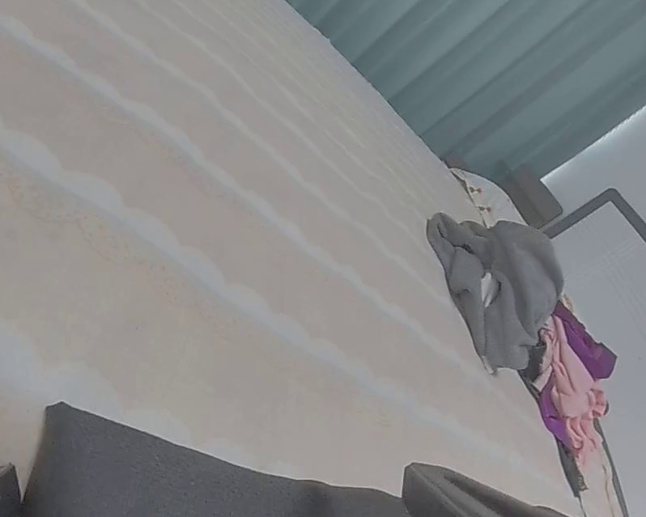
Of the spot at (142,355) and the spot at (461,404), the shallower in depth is the spot at (142,355).
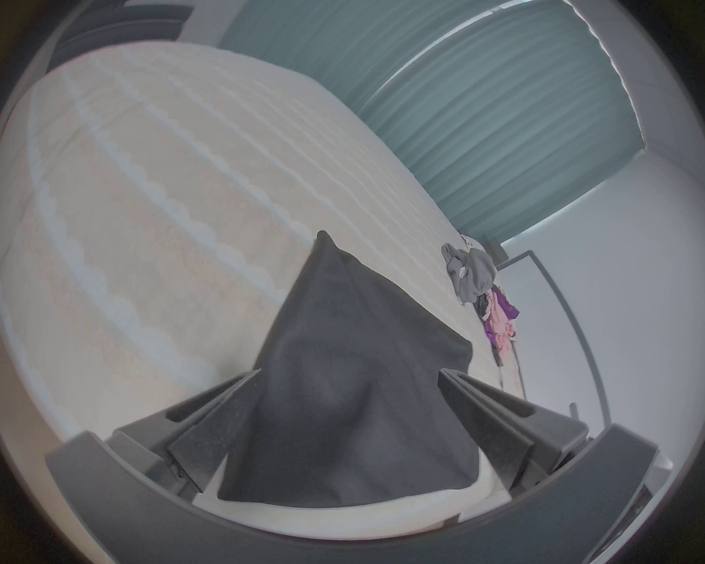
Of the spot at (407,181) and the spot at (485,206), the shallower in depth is the spot at (407,181).
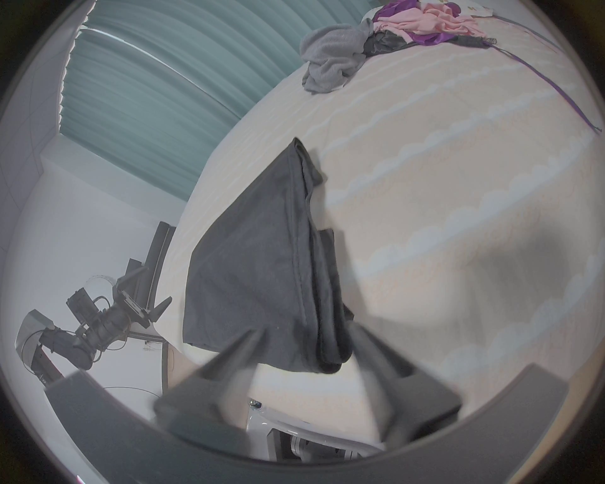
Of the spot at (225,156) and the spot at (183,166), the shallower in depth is the spot at (225,156).
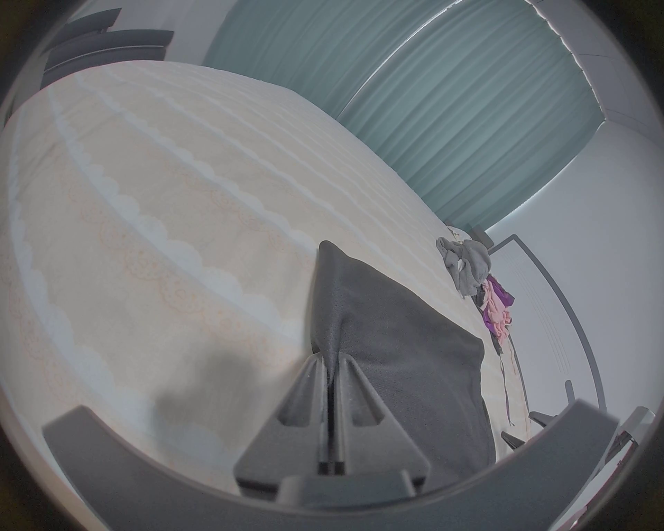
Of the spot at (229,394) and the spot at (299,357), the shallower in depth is the spot at (229,394).
